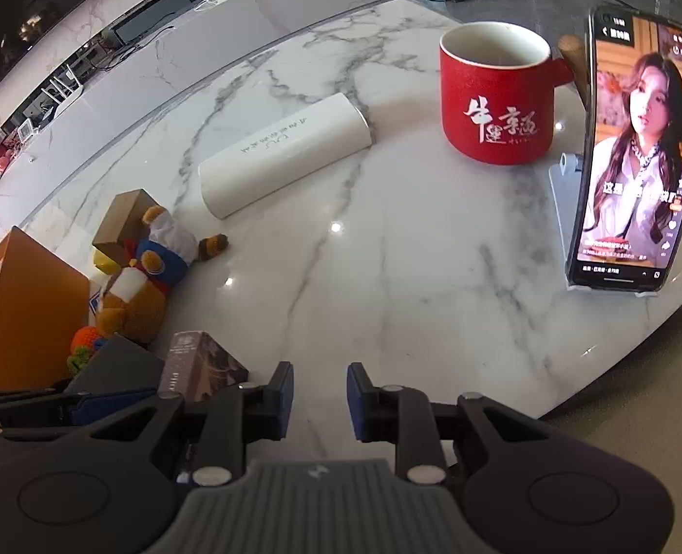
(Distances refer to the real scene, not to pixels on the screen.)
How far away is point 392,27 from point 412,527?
0.551m

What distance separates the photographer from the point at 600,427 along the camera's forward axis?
0.562 ft

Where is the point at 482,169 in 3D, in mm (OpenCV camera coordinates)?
(113, -86, 267)

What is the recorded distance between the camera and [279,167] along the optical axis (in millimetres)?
305

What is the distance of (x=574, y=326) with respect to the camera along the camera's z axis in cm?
19.4

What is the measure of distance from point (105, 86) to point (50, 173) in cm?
59.0

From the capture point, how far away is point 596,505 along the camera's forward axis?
0.042m

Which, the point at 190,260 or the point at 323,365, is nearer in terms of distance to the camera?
the point at 323,365

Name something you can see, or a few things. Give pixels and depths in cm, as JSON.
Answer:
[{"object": "red mug", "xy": [497, 98], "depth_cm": 20.4}, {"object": "stand", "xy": [566, 208], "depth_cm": 22.3}]

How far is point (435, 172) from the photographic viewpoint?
0.917 ft

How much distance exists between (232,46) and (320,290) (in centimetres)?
164.1

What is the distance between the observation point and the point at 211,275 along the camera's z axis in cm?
29.5

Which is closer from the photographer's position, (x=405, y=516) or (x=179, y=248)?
(x=405, y=516)

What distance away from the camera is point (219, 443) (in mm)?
65

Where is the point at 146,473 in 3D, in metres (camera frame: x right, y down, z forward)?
(-0.033, 0.034, 0.050)

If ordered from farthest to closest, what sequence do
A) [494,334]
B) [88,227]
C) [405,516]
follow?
[88,227] → [494,334] → [405,516]

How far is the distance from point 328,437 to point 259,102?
1.264ft

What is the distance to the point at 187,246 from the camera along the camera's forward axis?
0.927 feet
